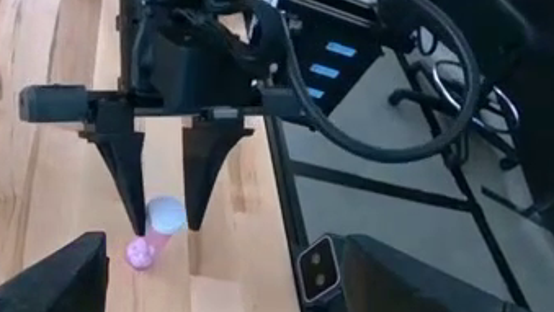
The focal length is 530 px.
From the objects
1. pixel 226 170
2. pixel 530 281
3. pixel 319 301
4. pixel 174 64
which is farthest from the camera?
pixel 530 281

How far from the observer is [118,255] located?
1.250 ft

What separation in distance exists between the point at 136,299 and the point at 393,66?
254.5 centimetres

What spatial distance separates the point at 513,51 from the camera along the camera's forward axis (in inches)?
93.55

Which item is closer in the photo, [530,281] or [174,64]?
[174,64]

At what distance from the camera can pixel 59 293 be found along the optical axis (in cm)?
7.1

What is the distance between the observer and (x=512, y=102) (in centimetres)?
269.4

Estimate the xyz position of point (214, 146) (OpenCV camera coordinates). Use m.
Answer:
(-0.040, -0.006, 0.333)

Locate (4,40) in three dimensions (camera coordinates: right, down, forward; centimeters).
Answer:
(-25.2, -10.9, 45.8)

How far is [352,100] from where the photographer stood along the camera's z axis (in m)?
2.363

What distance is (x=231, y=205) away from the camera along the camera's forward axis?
1.542 ft

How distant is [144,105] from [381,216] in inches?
69.35

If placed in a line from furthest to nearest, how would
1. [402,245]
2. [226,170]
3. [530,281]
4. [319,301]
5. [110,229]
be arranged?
[530,281] → [402,245] → [226,170] → [319,301] → [110,229]

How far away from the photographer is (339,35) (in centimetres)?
79.2

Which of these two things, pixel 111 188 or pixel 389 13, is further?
pixel 389 13

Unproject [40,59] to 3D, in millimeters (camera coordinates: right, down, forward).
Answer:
(-220, -91, 466)

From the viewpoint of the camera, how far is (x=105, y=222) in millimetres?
392

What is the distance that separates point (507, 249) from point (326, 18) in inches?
69.94

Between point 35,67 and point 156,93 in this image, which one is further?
point 35,67

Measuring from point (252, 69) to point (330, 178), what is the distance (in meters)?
1.701

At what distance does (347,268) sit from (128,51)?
0.235m

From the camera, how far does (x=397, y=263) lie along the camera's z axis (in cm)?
9.3

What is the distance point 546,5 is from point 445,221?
110.4 cm
